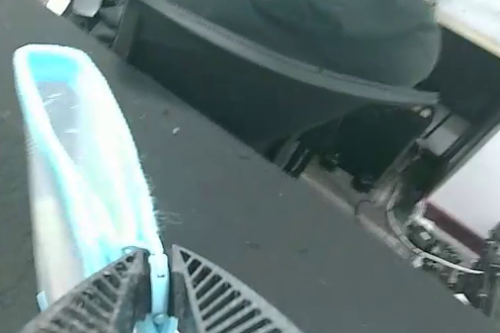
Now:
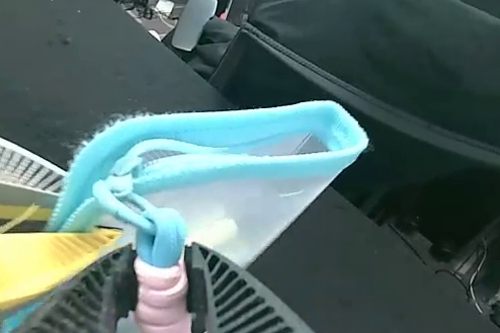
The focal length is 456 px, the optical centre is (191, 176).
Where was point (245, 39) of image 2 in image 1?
[136, 3]
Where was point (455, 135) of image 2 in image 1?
[343, 77]
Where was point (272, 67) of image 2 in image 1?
[168, 28]
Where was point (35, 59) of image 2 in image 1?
out of view
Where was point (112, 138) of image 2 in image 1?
moved
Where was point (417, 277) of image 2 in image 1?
[315, 211]
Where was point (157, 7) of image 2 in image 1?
out of view
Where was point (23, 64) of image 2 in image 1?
out of view
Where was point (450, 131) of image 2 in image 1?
[338, 73]
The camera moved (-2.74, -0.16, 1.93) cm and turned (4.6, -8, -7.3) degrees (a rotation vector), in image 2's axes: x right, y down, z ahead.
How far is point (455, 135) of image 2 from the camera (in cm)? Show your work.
In image 1: (343, 77)
Lens distortion: small
With the camera's turn undone = (343, 77) rotated by (-4.6, 8, 7.3) degrees = (425, 135)
Parallax in x = 425 - 455 = -30 px
Pixels from centre = 425 - 191 = 234 px
Depth = (focal length * move right - pixels from centre * move ahead) / parallax = (456 * (-2.74) - 234 * 1.93) / (-30) = (-1249.44 - 451.62) / (-30) = -1701.06 / (-30) = 56.7 cm
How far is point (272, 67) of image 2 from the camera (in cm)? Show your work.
In image 1: (168, 28)
Lens distortion: small
With the camera's turn undone = (168, 28) rotated by (-4.6, 8, 7.3) degrees = (248, 69)
Parallax in x = 248 - 272 = -24 px
Pixels from centre = 248 - 191 = 57 px
Depth = (focal length * move right - pixels from centre * move ahead) / parallax = (456 * (-2.74) - 57 * 1.93) / (-24) = (-1249.44 - 110.01) / (-24) = -1359.45 / (-24) = 56.6 cm
